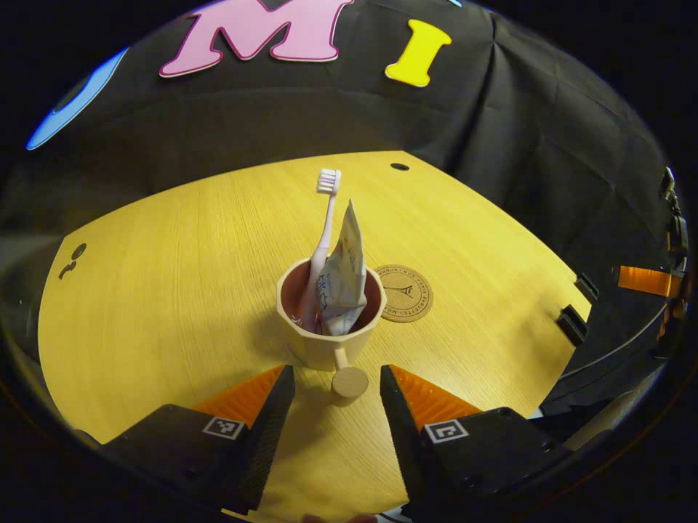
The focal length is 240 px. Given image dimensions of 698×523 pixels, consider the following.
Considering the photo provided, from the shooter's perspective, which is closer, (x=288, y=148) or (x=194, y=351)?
(x=194, y=351)

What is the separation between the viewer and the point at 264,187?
1.396 feet

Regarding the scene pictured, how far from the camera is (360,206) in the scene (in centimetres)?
40.7

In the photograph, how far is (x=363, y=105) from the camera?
1.520 ft

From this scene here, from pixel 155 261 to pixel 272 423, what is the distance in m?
0.327

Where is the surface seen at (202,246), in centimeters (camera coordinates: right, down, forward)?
(-21.6, -2.7, 29.6)

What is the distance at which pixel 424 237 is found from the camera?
36.5 cm

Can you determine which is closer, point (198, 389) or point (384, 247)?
point (198, 389)

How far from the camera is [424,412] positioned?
81mm

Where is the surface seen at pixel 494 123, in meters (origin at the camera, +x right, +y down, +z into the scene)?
(0.536, -0.578, 0.578)

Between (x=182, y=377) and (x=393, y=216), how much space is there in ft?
1.340

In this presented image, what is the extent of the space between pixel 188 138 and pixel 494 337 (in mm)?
656

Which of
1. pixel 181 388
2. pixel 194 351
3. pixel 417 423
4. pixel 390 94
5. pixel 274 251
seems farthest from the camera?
pixel 390 94

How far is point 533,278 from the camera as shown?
1.100ft

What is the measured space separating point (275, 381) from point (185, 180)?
1.754ft

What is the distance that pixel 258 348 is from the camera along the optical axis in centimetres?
20.9

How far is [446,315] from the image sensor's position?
0.264 meters

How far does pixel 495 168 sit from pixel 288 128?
743 mm

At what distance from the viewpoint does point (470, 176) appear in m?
0.754

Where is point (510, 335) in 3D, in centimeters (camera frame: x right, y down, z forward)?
(21.7, 11.1, 24.3)

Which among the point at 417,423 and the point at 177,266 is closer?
the point at 417,423

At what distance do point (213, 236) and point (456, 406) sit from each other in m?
0.369

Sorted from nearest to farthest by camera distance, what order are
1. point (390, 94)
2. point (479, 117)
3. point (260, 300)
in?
point (260, 300)
point (390, 94)
point (479, 117)
